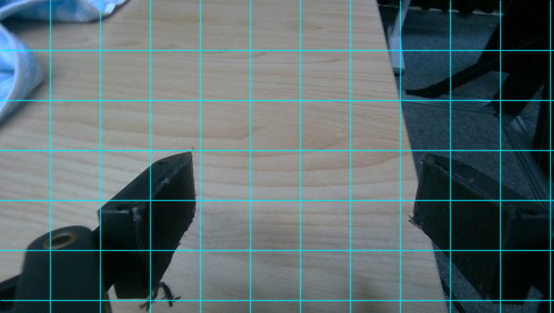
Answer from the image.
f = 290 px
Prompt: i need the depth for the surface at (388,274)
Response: 12.2 cm

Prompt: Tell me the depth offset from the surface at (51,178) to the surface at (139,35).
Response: 11.9 cm

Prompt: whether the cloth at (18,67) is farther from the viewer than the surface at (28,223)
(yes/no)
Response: yes

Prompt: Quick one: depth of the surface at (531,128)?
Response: 112.2 cm

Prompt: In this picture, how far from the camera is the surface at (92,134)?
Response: 17.6 cm

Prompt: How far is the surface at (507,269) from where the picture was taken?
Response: 6.2 cm

